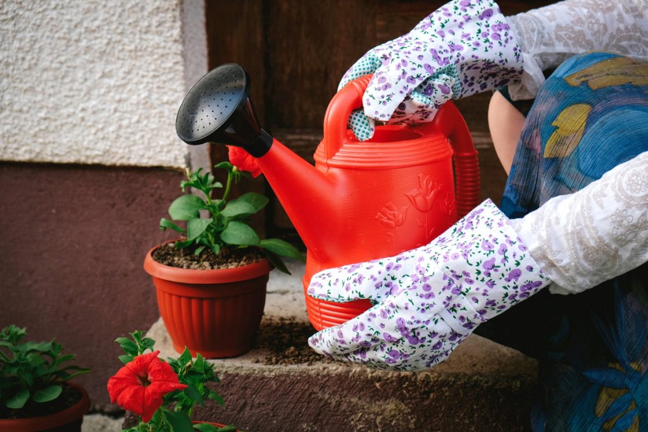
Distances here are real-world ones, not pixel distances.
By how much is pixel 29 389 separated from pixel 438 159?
3.09 ft

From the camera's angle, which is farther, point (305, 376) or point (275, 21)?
point (275, 21)

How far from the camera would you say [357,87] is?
33.2 inches

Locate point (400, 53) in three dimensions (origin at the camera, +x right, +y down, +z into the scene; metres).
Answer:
(0.11, -0.22, 0.83)

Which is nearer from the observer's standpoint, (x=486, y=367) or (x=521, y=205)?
(x=521, y=205)

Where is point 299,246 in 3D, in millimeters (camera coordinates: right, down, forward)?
(-70, 86, 1668)

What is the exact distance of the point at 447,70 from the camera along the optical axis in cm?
86

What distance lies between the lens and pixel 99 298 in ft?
4.93

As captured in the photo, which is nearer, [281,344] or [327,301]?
[327,301]

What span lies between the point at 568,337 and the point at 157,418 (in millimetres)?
617

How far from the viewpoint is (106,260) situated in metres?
1.48

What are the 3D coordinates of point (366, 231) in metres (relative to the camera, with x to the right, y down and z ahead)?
(0.06, 0.02, 0.86)

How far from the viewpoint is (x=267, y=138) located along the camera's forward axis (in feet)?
2.69

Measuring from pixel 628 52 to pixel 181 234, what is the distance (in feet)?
3.27

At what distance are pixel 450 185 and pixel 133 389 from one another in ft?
1.81

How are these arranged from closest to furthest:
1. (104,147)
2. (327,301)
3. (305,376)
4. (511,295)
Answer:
(511,295), (327,301), (305,376), (104,147)

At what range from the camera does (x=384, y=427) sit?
3.63 feet

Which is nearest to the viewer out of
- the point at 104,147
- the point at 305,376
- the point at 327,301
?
the point at 327,301

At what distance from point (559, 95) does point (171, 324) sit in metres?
0.79

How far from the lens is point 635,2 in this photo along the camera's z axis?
986mm

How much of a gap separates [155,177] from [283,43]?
48 cm

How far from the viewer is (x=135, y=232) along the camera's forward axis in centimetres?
146

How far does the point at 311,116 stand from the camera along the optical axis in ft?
5.23
